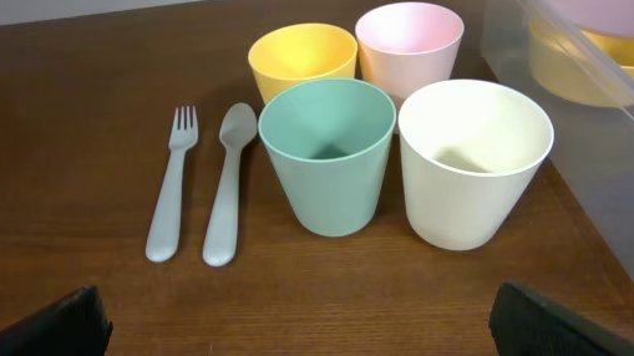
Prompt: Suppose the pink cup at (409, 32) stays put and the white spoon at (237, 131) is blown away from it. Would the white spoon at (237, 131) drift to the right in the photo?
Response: no

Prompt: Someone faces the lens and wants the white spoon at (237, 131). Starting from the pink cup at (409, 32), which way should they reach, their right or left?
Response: right

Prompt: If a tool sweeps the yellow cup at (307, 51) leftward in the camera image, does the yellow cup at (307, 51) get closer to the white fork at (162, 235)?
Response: yes

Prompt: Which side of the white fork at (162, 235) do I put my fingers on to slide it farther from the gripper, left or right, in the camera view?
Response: right

